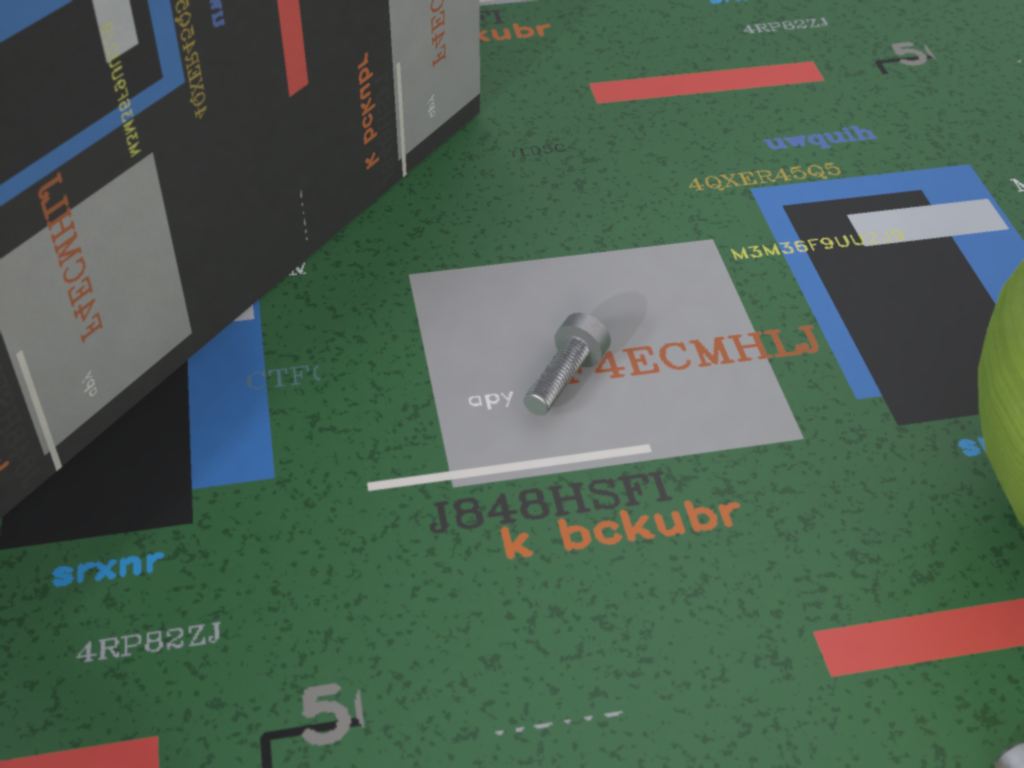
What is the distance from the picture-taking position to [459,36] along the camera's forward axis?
0.286 meters

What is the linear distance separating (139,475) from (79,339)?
0.026 meters

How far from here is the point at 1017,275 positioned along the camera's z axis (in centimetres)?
20.4

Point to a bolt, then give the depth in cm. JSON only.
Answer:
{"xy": [571, 355], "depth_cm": 24.3}

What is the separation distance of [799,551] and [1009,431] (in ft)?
0.134

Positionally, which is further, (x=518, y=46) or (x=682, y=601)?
(x=518, y=46)

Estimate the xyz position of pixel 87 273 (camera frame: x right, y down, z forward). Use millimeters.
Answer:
(-68, -18, 218)

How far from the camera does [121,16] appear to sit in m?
0.202

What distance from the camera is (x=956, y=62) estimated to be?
1.062 feet

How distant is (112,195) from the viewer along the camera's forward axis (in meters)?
0.215

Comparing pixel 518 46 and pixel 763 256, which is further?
pixel 518 46

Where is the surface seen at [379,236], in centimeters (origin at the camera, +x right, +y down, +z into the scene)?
(-2.7, -3.0, 27.7)

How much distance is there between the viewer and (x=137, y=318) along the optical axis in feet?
0.764

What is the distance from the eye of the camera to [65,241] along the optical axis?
21.1 centimetres

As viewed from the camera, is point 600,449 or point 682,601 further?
point 600,449

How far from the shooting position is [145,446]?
236 mm

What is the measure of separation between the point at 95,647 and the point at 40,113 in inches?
3.14

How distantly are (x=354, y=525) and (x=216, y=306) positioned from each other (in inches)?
2.12
